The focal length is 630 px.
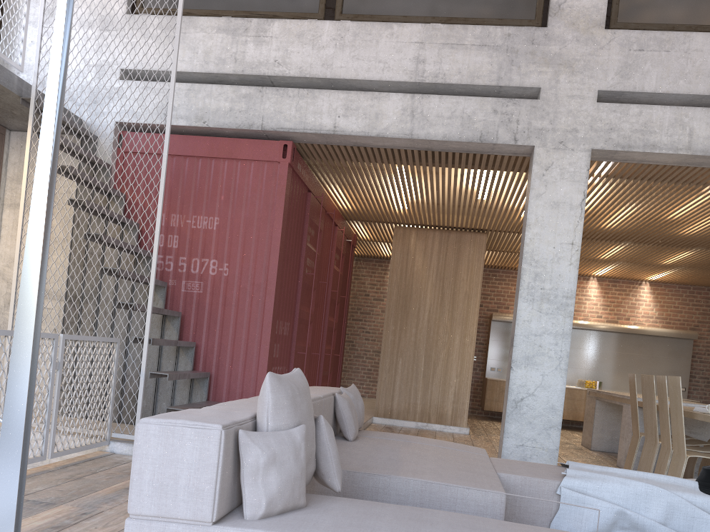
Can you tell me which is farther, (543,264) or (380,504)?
(543,264)

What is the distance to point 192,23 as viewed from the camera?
693cm

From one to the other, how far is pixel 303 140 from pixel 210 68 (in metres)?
1.19

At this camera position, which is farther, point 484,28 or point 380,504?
point 484,28

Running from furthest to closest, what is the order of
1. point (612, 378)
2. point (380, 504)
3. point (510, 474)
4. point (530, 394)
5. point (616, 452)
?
point (612, 378) → point (616, 452) → point (530, 394) → point (510, 474) → point (380, 504)

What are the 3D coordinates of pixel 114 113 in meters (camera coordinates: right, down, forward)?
(-2.54, -1.58, 6.92)

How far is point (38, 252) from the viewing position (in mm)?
2598

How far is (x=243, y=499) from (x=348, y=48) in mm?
5361

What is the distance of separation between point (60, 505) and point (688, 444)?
560cm

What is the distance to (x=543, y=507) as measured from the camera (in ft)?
12.3

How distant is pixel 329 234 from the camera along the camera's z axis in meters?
9.16

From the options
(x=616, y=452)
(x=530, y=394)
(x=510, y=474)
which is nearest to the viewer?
(x=510, y=474)

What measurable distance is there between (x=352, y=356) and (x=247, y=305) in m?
7.77

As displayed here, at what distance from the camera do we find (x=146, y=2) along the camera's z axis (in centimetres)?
716

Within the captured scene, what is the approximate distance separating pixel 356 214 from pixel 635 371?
23.1 feet

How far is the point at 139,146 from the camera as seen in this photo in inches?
273

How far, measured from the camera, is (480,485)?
3.32 metres

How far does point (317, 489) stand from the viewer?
3.34 meters

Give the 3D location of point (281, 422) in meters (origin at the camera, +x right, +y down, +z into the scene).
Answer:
(-0.30, 0.62, 2.45)

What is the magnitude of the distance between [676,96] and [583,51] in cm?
96

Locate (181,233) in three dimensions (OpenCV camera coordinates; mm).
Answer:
(-1824, -330, 6742)

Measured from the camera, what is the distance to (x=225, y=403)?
9.85ft

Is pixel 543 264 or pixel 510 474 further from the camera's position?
pixel 543 264
